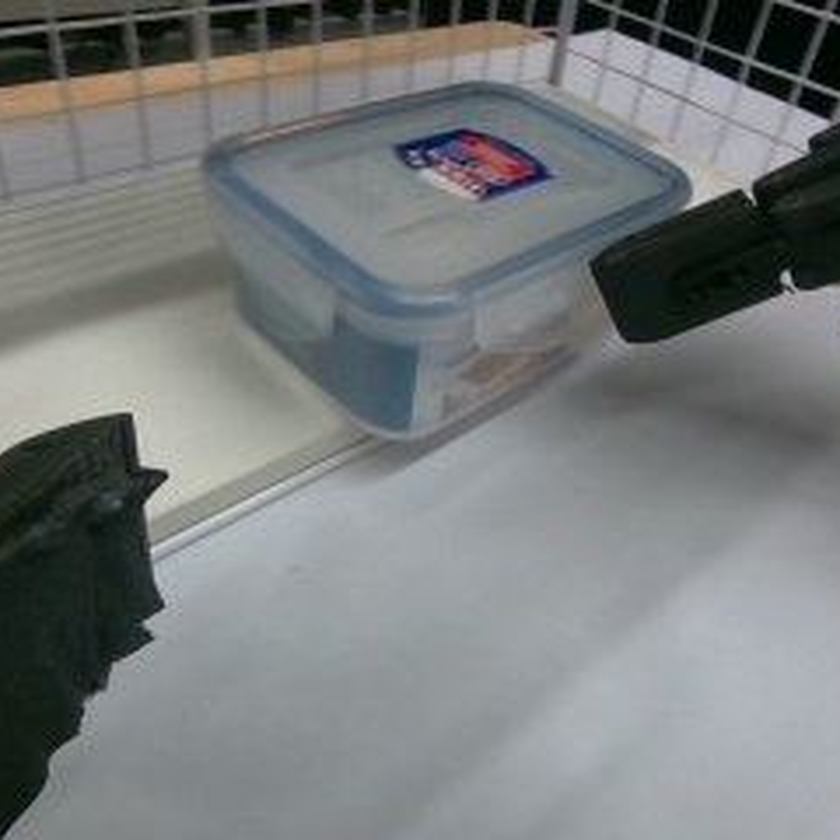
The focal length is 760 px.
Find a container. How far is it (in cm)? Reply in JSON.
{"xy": [439, 246], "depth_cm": 18.5}
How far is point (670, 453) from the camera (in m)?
0.235
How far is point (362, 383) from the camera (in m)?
0.188
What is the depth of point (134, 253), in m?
0.250
